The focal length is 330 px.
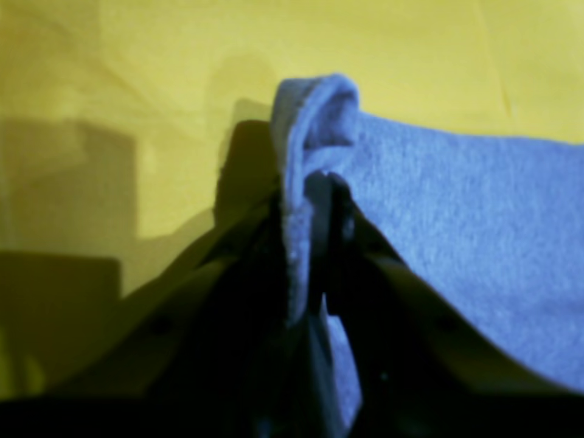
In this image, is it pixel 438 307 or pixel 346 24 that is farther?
pixel 346 24

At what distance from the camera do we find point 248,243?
8.8cm

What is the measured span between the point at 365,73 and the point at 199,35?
0.08m

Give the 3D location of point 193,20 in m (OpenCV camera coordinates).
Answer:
(-0.039, -0.079, 0.133)

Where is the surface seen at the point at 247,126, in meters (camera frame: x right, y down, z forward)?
(-0.018, -0.037, 0.135)

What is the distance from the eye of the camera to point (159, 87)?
125 mm

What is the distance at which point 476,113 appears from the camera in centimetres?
18.4

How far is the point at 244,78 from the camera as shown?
137mm

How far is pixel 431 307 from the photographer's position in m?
0.07

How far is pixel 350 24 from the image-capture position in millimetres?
161

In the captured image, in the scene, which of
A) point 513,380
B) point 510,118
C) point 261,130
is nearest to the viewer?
point 513,380

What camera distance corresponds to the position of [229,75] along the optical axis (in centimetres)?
13.5

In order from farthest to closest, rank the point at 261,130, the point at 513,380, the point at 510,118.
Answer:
the point at 510,118 → the point at 261,130 → the point at 513,380

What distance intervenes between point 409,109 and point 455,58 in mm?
50

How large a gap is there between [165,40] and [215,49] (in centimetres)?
1.9

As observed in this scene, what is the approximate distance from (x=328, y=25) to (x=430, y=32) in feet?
0.21

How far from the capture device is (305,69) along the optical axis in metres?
0.15

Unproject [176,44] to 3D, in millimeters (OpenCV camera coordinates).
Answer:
(-45, -68, 130)

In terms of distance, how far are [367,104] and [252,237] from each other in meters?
0.10

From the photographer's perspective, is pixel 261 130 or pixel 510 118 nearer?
pixel 261 130

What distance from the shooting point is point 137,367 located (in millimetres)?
54

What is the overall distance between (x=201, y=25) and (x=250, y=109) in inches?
1.50
